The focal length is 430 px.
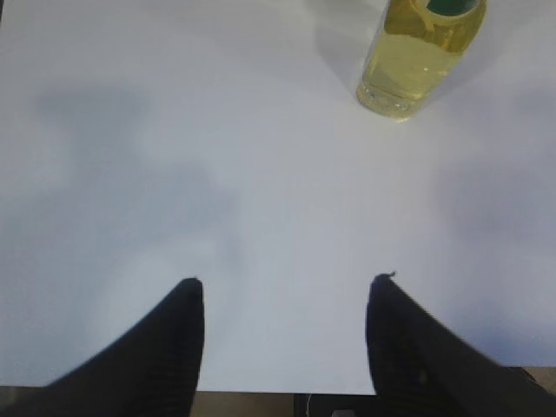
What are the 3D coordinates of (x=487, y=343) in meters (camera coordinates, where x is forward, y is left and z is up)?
(0.359, -0.174, -0.124)

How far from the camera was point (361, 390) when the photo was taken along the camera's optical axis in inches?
13.86

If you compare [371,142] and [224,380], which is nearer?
[224,380]

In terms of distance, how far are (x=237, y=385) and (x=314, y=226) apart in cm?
14.6

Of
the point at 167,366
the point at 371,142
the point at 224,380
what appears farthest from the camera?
the point at 371,142

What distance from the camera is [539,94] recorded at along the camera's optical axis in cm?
39.7

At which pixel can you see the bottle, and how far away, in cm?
(421,54), 28.1 cm

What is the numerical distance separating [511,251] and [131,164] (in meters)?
0.342

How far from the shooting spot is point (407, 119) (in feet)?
1.288

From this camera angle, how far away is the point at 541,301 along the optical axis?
365mm

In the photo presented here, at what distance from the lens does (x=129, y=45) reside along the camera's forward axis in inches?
15.95

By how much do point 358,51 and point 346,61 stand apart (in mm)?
15

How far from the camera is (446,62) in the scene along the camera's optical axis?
28.4 centimetres

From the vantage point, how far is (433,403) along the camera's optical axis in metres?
0.076

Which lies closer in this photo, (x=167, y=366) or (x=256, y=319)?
(x=167, y=366)

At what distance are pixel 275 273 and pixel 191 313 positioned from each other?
0.269 meters

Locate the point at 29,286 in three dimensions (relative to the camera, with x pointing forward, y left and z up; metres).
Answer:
(0.368, 0.212, -0.078)

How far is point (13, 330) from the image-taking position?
362 mm
